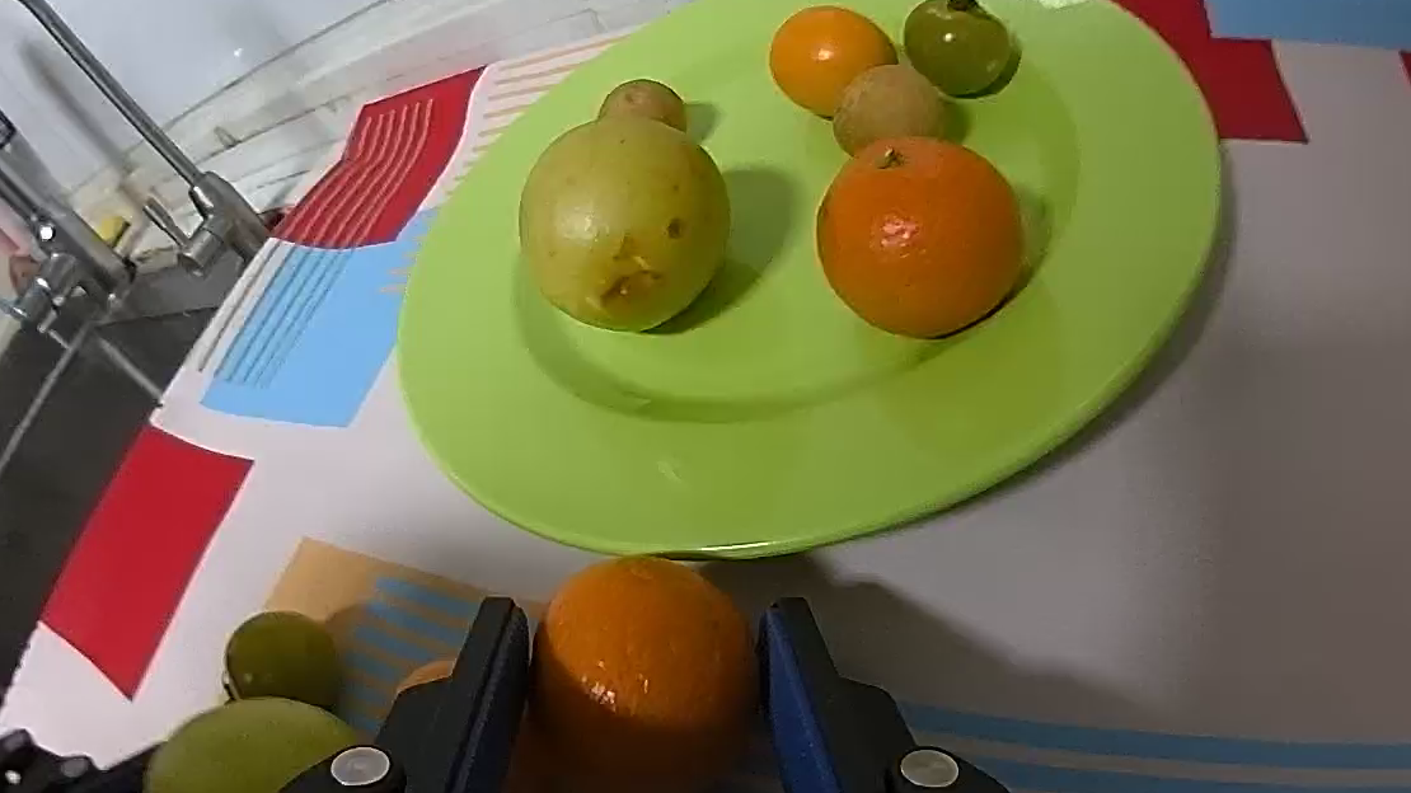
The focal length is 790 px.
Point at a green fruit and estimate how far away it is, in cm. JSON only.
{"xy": [627, 202], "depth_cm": 16.0}
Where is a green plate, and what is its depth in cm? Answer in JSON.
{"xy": [754, 426], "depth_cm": 15.3}
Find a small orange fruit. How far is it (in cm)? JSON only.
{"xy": [824, 47], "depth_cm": 19.0}
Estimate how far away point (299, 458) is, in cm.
23.8
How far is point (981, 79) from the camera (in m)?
0.180
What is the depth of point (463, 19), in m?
0.321
